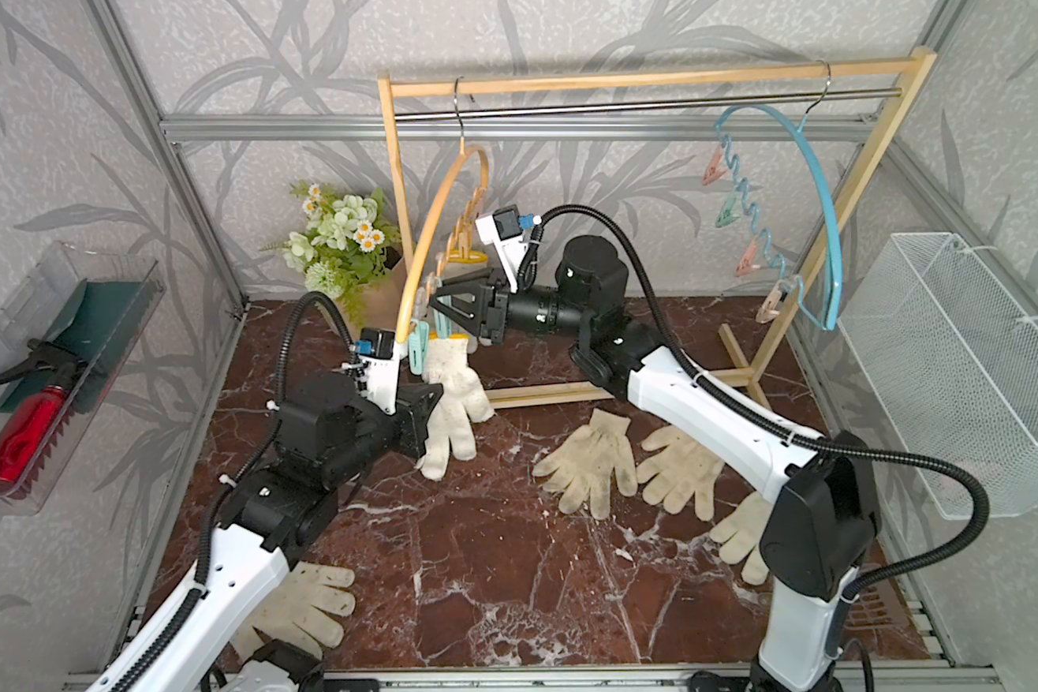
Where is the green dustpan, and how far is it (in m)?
(96, 317), 0.766 m
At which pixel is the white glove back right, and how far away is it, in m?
(581, 468), 0.971 m
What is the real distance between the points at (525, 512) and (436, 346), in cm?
35.6
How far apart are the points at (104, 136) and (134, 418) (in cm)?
43.2
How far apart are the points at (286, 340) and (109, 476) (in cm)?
55.8
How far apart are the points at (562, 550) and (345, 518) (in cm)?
34.5
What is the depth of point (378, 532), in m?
0.909
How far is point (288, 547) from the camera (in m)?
0.508
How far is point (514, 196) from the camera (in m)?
1.095
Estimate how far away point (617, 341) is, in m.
0.623
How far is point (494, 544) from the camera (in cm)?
89.5
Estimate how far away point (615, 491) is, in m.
0.949
